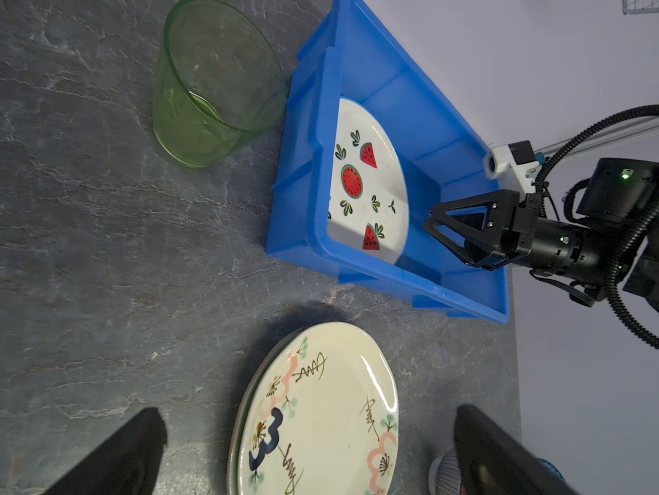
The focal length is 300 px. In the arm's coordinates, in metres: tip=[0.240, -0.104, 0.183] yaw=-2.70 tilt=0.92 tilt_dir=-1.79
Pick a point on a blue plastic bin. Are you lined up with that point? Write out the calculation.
Blue plastic bin: at (357, 64)
Spot straight below the gripper: (157, 370)
Error right in the picture ≈ 0.165 m
Error up in the picture ≈ 0.302 m
Picture right, in the arm's axes = (cos(yaw), sin(yaw)) = (cos(-2.70), sin(-2.70)) = (-0.904, -0.427)
Picture up, in the arm's axes = (-sin(yaw), cos(yaw)) = (0.427, -0.904)
Move = error right · picture right + error up · picture up = 0.165 · (-0.904, -0.427) + 0.302 · (0.427, -0.904) = (-0.020, -0.343) m
Goal = tip + move = (0.240, -0.104) + (-0.020, -0.343) = (0.220, -0.447) m
Distance to move = √((-0.020)² + (-0.343)²) = 0.344 m
Lined up (within 0.02 m)? 0.344 ≥ 0.02, so no
